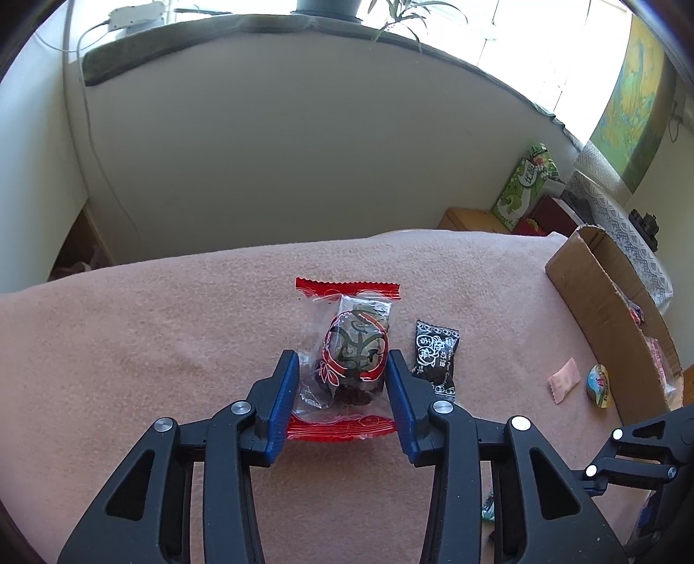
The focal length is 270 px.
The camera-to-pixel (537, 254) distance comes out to 246 millimeters.
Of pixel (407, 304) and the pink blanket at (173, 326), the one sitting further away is pixel (407, 304).
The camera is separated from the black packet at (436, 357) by 135 millimeters.
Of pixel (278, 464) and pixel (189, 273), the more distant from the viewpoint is pixel (189, 273).
